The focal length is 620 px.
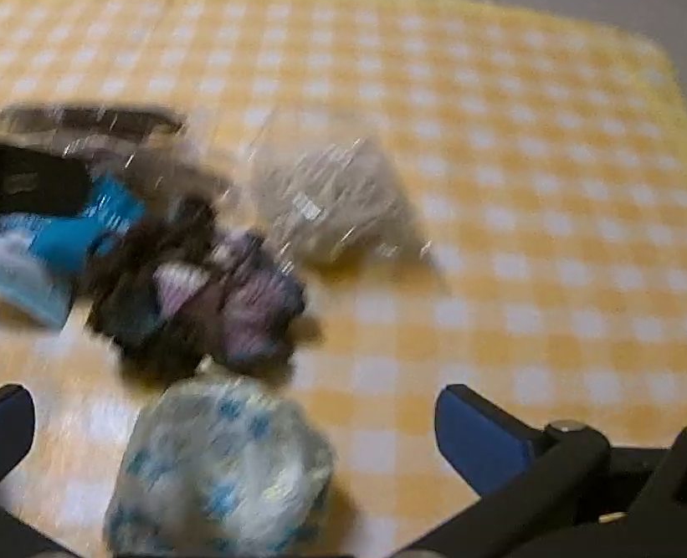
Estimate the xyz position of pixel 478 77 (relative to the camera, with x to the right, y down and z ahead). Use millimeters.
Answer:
(112, -159, 477)

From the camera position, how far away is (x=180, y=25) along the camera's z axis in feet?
1.640

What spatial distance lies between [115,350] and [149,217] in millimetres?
69

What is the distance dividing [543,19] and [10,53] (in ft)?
1.654

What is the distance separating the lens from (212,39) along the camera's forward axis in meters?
0.487

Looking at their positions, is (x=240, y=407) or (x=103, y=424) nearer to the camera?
(x=240, y=407)

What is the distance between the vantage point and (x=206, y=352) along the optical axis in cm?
27.6

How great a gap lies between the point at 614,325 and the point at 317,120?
0.779 ft

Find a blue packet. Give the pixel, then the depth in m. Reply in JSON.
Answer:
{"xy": [59, 241], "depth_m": 0.292}

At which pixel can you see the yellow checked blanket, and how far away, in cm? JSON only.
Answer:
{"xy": [520, 124], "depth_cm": 44.4}

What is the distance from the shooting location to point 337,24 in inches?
20.23

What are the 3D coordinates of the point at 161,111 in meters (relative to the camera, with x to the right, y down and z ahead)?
(-0.111, -0.104, 0.364)

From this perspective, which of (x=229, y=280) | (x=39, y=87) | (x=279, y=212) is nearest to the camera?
(x=229, y=280)

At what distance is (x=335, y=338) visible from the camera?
307 millimetres

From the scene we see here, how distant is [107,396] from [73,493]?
0.051m

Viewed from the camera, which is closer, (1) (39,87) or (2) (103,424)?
(2) (103,424)

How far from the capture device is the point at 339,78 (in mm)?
458

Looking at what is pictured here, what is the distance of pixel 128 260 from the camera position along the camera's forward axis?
10.68 inches

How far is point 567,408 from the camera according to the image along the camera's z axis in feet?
0.959
